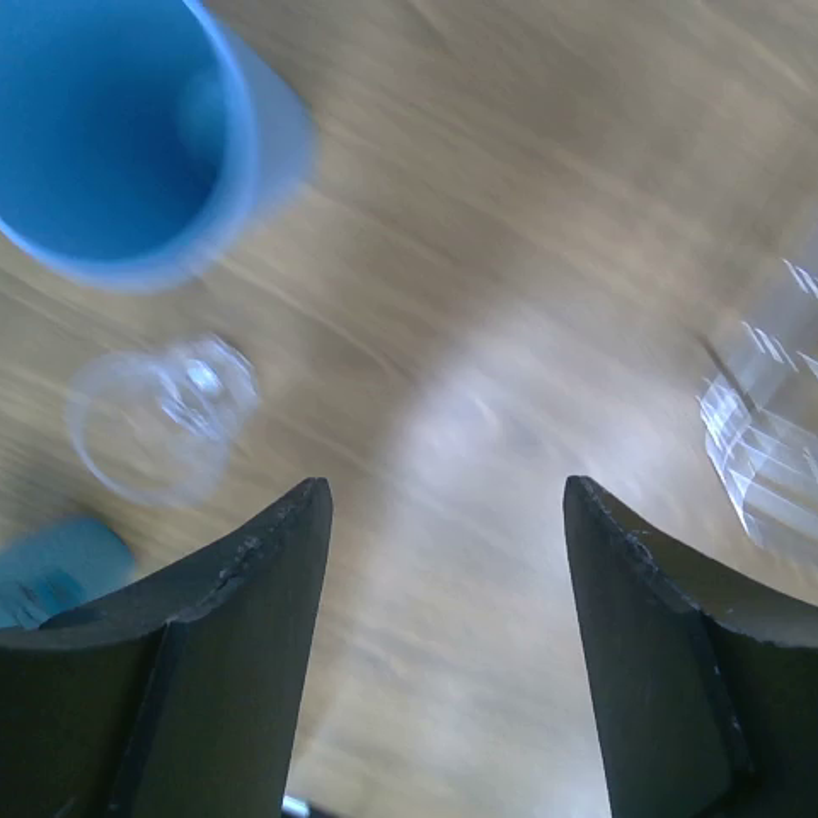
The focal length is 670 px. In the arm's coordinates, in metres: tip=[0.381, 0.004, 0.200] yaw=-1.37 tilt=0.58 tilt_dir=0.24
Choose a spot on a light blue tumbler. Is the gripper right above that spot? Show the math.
Light blue tumbler: pixel (99, 128)
Where the gripper would land: (462, 335)
Offset right in the picture ≈ -0.130 m
Offset up in the picture ≈ 0.091 m
Picture right, in the arm's axes = (cos(yaw), sin(yaw)) = (cos(-1.37), sin(-1.37)) = (0.199, -0.980)
Picture up, in the arm's axes = (-sin(yaw), cos(yaw)) = (0.980, 0.199)
Move = offset right × picture right + offset up × picture up = -0.130 × (0.199, -0.980) + 0.091 × (0.980, 0.199) = (0.063, 0.146) m
Goal = tip + move = (0.381, 0.004) + (0.063, 0.146) = (0.444, 0.150) m
Distance to move = √(0.063² + 0.146²) = 0.159 m
Lined up (within 0.02 m)? 0.159 ≥ 0.02, so no
